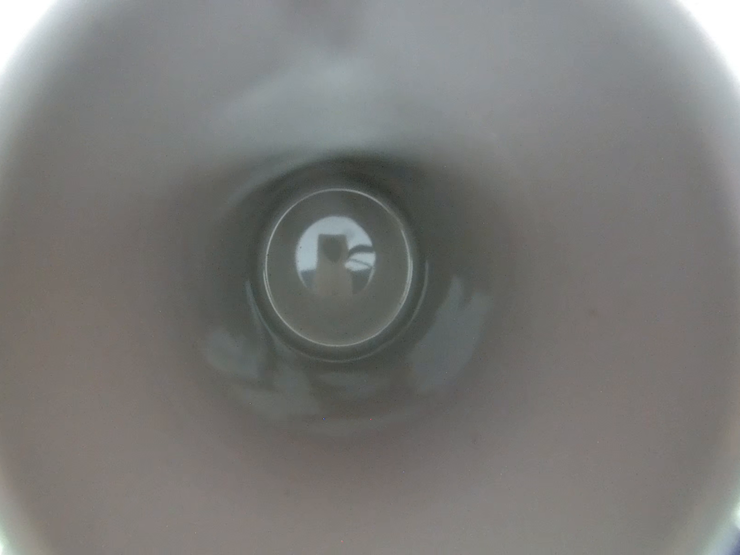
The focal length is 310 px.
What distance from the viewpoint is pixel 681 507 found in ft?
0.192

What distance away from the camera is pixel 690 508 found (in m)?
0.057

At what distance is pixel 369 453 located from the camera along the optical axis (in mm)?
101

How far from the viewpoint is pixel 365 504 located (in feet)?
0.222
